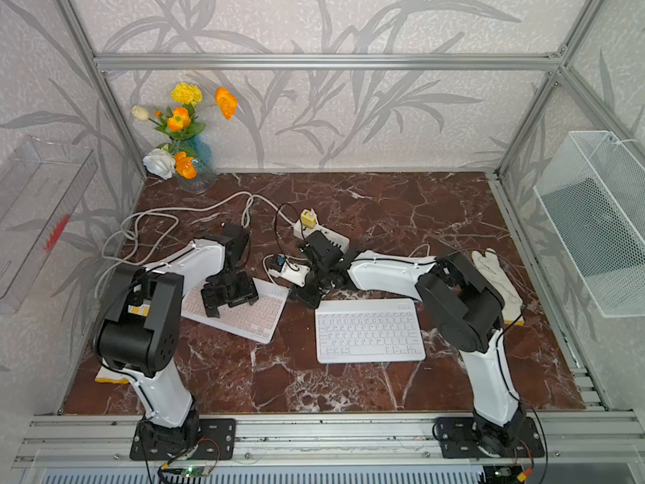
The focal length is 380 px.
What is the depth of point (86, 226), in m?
0.971
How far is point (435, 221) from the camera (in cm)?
110.9
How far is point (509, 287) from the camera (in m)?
0.958
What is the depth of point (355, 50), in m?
0.968
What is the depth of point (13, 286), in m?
0.566
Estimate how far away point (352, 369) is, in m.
0.841
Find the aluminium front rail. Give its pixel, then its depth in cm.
(573, 439), 76.5 cm
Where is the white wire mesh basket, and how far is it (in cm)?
(644, 270), 61.4 cm
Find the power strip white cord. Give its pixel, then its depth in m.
(237, 193), 1.163 m
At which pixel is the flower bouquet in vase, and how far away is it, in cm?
(185, 157), 90.4 cm
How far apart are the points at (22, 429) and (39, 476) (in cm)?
10.0
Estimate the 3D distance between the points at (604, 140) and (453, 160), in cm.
47.6
